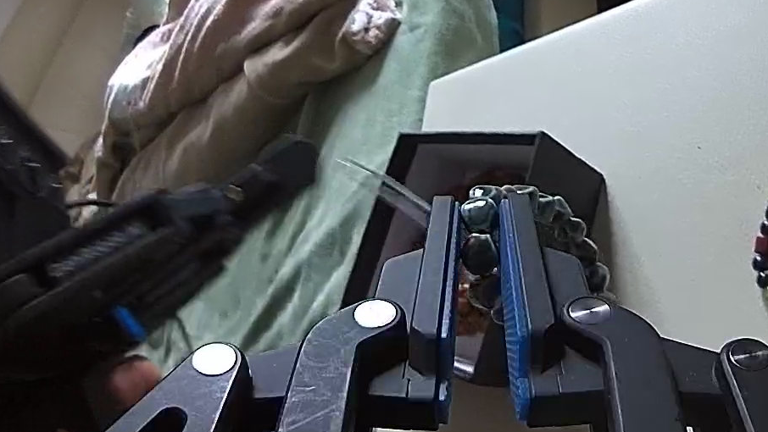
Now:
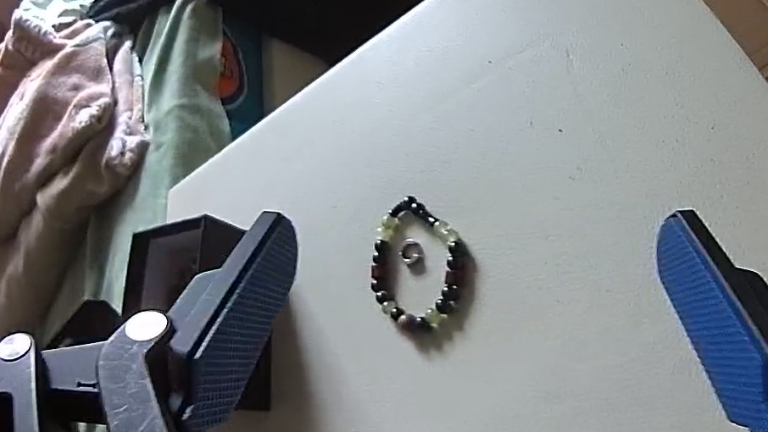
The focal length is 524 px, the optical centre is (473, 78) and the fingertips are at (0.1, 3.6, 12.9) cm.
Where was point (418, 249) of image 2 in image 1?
out of view
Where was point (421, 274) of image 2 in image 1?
out of view
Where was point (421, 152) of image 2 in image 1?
out of view
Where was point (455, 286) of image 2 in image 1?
out of view
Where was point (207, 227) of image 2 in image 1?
[541, 147]
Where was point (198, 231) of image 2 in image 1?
[522, 150]
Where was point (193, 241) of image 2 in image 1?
[500, 158]
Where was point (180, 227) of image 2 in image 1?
[484, 138]
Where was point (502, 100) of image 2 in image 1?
out of view
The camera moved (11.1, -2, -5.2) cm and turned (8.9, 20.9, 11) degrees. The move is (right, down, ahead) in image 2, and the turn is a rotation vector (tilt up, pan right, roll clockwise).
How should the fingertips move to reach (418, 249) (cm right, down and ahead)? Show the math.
Match in image 1: out of view, so can't triangulate
Estimated depth ≈ 25.3 cm
Right of the camera ≈ -2.8 cm
Down from the camera ≈ 8.6 cm
Offset = (right, down, depth) - fingertips = (-2.8, 8.6, 25.3) - (0.1, 3.6, 12.9) = (-2.9, 5.0, 12.4) cm
Between the fingers? no
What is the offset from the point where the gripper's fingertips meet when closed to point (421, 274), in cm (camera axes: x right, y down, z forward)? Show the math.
Match in image 1: out of view, so can't triangulate
Estimated depth ≈ 24.7 cm
Right of the camera ≈ -2.6 cm
Down from the camera ≈ 9.8 cm
Offset = (right, down, depth) - fingertips = (-2.6, 9.8, 24.7) - (0.1, 3.6, 12.9) = (-2.7, 6.2, 11.8) cm
Between the fingers? no
